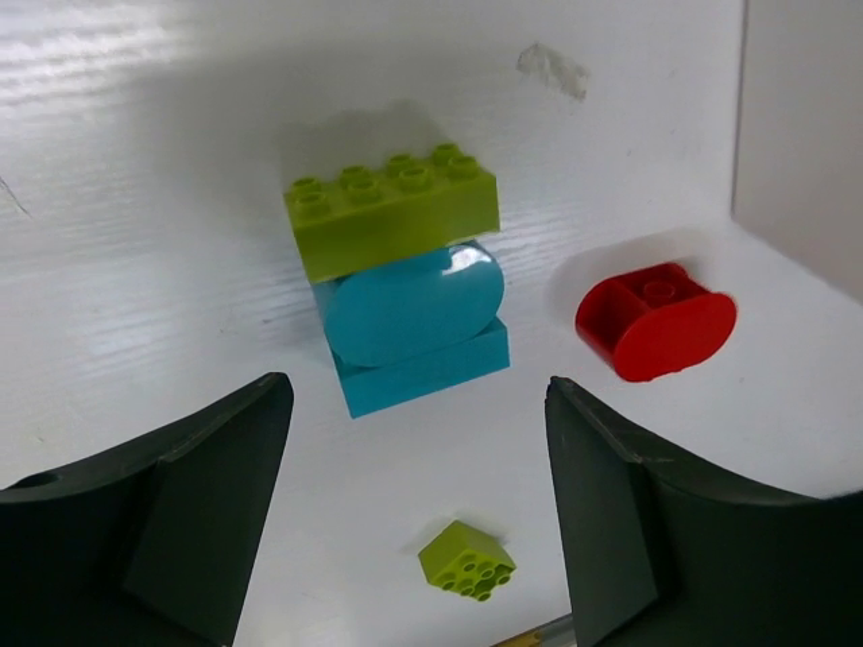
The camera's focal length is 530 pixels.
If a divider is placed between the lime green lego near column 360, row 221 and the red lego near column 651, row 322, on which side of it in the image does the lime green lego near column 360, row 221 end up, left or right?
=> left
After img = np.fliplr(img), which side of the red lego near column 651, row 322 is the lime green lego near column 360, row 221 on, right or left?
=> right
